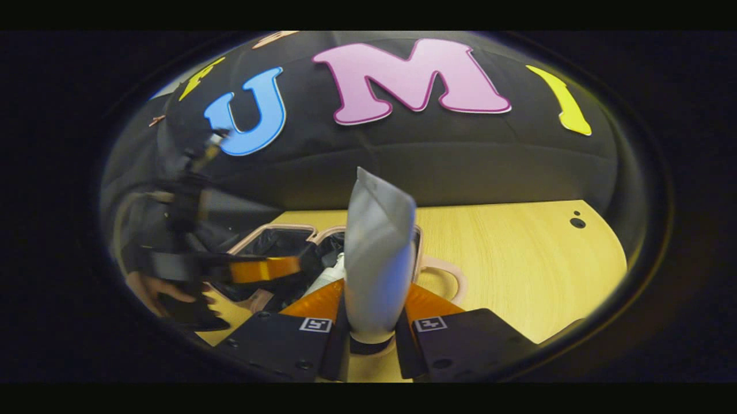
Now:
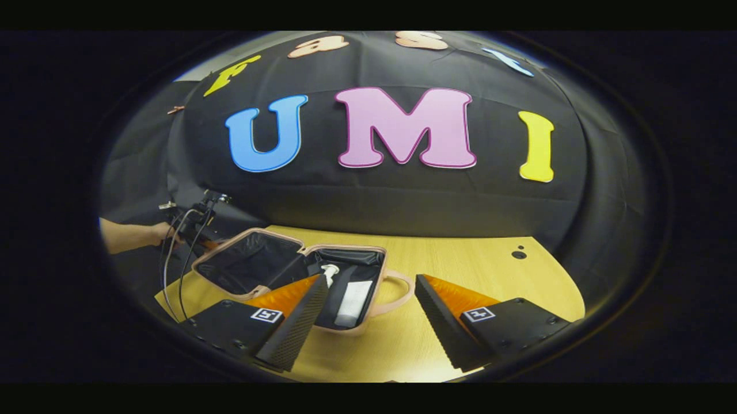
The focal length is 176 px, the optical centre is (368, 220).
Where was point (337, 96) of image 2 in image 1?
[315, 58]
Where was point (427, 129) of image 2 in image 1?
[436, 72]
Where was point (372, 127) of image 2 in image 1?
[366, 77]
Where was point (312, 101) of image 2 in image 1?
[288, 70]
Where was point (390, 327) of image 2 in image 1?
hidden
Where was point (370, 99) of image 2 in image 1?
[354, 53]
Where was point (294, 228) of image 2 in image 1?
[309, 212]
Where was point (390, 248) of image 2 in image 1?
[425, 224]
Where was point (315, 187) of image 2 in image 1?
[316, 159]
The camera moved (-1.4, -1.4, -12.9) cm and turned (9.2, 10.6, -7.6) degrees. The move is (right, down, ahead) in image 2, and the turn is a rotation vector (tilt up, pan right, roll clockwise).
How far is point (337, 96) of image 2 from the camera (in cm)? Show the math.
In image 1: (315, 58)
Lens distortion: too large to triangulate
Depth ≈ 34.0 cm
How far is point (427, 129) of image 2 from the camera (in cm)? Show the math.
In image 1: (436, 72)
Lens distortion: too large to triangulate
Depth ≈ 37.5 cm
